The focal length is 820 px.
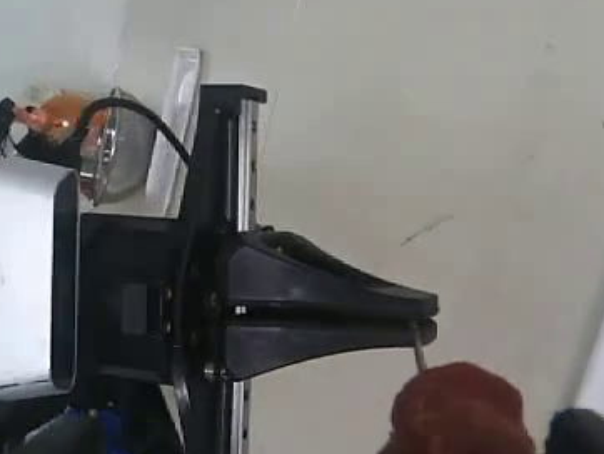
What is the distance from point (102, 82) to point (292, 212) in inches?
49.41

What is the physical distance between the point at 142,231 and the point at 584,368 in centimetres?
22.2

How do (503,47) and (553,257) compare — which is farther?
(503,47)

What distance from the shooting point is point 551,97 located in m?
0.423

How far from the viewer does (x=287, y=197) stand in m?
0.749

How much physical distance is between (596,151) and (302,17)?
18.37 inches

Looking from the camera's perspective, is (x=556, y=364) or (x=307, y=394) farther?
(x=307, y=394)

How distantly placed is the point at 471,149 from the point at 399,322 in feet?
0.925

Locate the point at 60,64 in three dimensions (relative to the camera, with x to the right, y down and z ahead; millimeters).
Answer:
(-529, -357, 1832)

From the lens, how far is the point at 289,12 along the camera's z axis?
2.754 feet

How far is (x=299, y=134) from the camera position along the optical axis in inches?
29.60

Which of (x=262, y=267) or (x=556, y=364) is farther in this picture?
(x=556, y=364)

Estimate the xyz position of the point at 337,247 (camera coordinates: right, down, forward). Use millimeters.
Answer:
(28, 16, 632)

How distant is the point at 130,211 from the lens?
1.392 meters

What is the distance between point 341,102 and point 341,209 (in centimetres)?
9.6

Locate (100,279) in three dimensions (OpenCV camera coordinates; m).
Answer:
(-0.060, 0.016, 0.247)

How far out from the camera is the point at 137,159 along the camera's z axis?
1.390m

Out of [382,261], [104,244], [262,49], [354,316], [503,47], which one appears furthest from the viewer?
[262,49]

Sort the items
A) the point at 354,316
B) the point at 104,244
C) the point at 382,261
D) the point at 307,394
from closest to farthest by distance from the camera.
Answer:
the point at 354,316
the point at 104,244
the point at 382,261
the point at 307,394

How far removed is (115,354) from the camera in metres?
0.246

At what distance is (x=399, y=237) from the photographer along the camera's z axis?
0.544 meters

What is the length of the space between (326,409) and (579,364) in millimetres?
264

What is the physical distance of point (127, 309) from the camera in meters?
0.241
